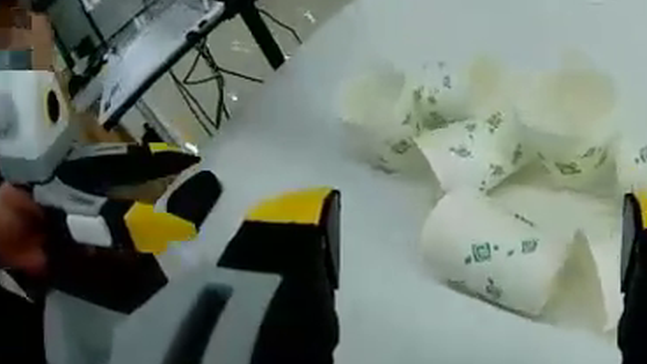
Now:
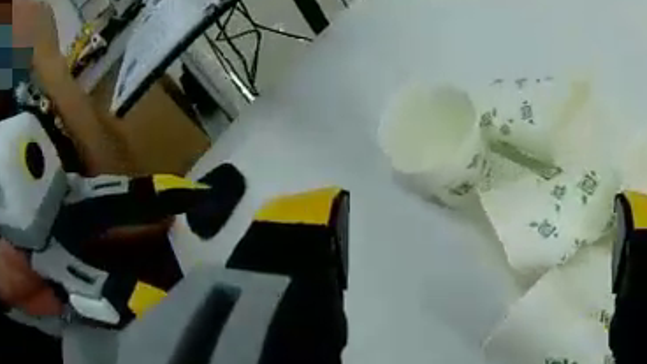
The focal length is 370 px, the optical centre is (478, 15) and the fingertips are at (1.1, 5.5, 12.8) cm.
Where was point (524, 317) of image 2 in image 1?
[450, 213]
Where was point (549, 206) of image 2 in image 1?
[464, 136]
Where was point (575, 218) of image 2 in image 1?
[488, 146]
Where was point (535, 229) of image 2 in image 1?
[453, 153]
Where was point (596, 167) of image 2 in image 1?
[502, 111]
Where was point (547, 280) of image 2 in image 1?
[467, 187]
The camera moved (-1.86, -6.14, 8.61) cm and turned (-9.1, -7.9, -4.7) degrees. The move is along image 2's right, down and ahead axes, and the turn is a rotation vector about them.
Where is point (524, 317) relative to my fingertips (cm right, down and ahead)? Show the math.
Match in image 1: (450, 213)
Lens distortion: too large to triangulate
Depth ≈ 13.6 cm
Right of the camera ≈ 2.3 cm
Down from the camera ≈ 14.8 cm
From the fingertips = (right, down, depth) - fingertips = (2.3, 14.8, 13.6) - (1.1, 5.5, 12.8) = (1.2, 9.3, 0.8) cm
Between the fingers? no
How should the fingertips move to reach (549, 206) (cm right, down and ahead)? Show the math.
Match in image 1: (464, 136)
Lens distortion: too large to triangulate
Depth ≈ 19.0 cm
Right of the camera ≈ 4.1 cm
Down from the camera ≈ 11.0 cm
From the fingertips = (right, down, depth) - fingertips = (4.1, 11.0, 19.0) - (1.1, 5.5, 12.8) = (3.0, 5.5, 6.2) cm
Between the fingers? no
